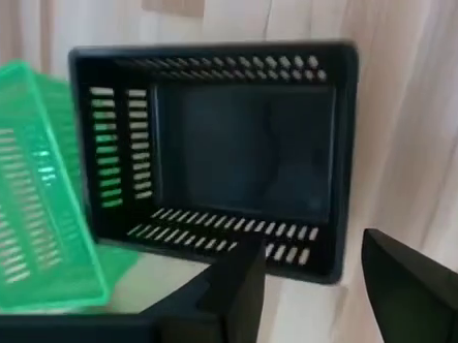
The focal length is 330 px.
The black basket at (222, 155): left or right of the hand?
Left
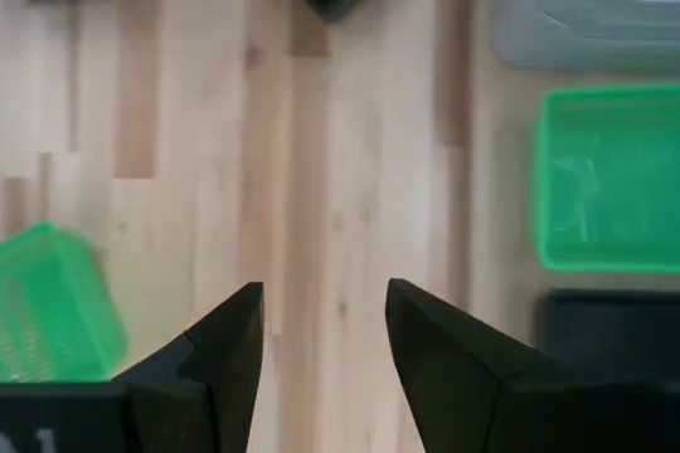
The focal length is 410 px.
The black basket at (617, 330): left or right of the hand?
Right
